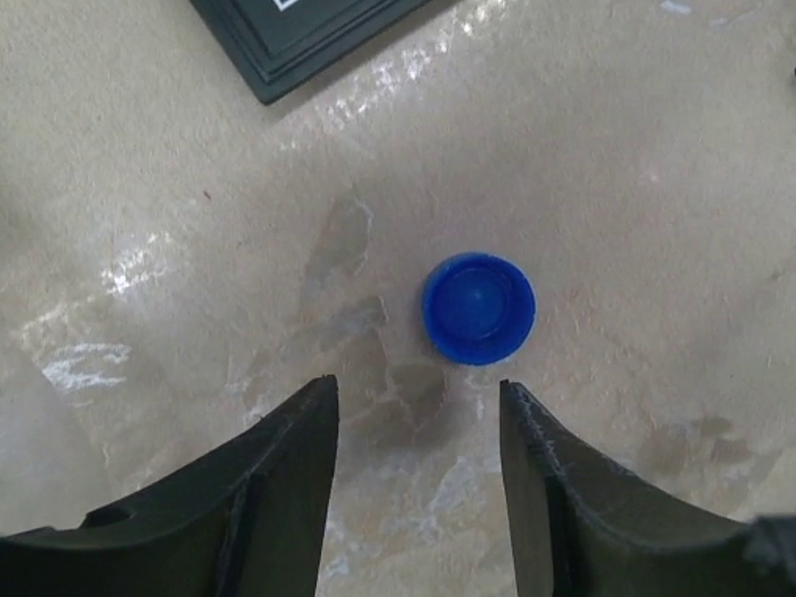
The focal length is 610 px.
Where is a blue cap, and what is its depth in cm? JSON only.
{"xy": [477, 295], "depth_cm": 17.2}
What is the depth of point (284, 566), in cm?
9.4
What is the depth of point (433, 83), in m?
0.165
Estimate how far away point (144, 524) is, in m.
0.067
